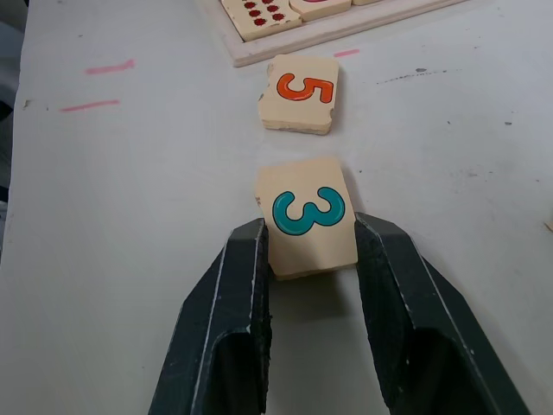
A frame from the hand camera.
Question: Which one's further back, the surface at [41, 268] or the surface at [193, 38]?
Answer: surface at [193, 38]

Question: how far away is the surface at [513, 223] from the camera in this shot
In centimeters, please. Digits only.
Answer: 10.3

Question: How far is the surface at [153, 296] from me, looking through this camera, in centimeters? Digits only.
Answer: 9.6

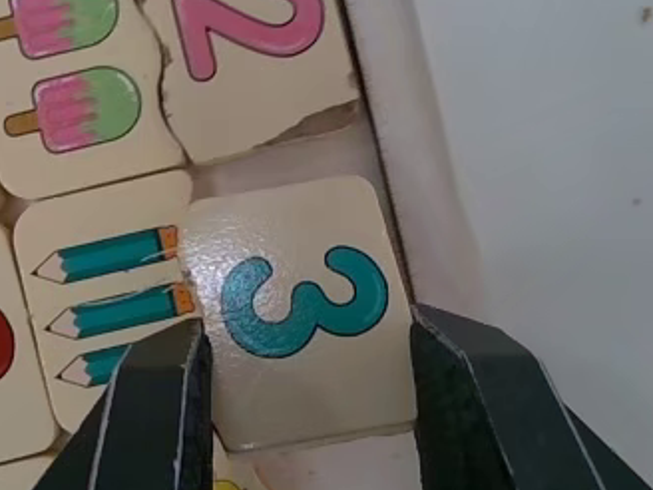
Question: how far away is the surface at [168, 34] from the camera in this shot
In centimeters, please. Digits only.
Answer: 11.3

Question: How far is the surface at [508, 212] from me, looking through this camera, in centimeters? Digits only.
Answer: 12.2

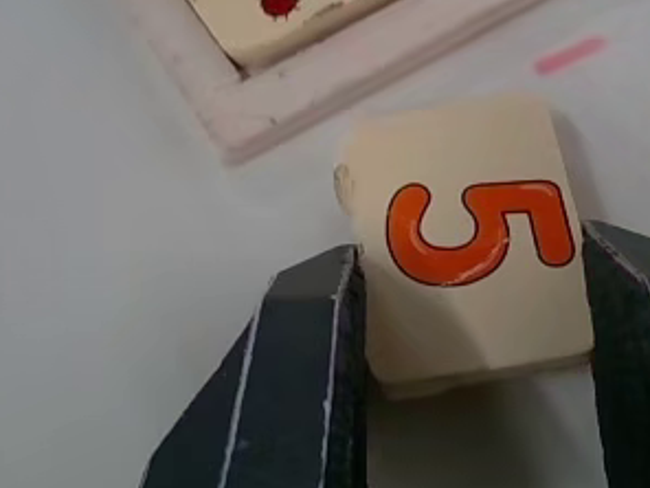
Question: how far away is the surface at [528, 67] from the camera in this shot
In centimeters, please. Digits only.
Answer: 11.7

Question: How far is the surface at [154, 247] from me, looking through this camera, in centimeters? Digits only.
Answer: 10.9

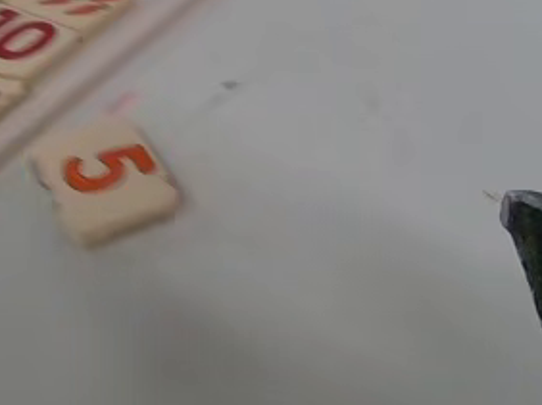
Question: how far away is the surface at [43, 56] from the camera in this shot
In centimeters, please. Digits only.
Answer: 20.7

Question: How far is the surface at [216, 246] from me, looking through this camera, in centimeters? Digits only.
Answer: 16.6

